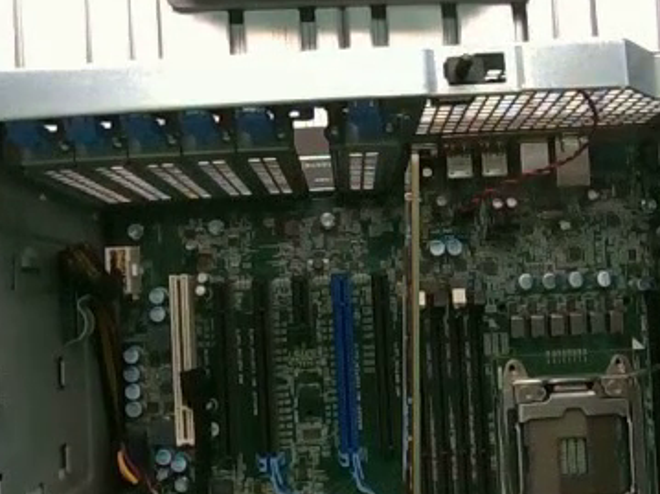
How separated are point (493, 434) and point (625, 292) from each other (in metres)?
0.103

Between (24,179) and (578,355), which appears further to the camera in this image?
(578,355)

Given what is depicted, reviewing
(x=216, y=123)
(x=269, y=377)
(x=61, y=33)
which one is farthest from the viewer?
(x=61, y=33)

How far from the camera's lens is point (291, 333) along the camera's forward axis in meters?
0.378

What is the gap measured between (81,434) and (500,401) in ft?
0.678

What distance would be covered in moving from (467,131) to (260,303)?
13.5 cm

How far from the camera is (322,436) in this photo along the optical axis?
1.223ft

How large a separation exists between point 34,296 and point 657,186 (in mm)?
311

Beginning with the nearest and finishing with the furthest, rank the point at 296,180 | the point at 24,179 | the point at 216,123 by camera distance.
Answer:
the point at 216,123 < the point at 24,179 < the point at 296,180

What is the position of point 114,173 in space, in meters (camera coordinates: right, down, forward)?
(-0.088, -0.030, 0.305)

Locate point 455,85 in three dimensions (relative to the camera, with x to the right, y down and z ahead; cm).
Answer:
(4.1, -5.2, 23.6)

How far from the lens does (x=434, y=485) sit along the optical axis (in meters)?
0.365

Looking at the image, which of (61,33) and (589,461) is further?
(61,33)

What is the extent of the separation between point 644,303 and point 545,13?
17.2cm

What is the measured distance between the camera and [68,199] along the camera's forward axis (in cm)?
34.4

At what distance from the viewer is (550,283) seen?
0.368m

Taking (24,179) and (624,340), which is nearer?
(24,179)

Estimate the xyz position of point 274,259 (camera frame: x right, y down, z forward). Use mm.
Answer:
(-28, 7, 383)

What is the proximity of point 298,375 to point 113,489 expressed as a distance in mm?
111

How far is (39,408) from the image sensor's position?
300 millimetres

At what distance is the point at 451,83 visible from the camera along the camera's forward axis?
23.5cm

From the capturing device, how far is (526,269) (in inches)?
14.83

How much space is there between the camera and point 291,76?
237 mm
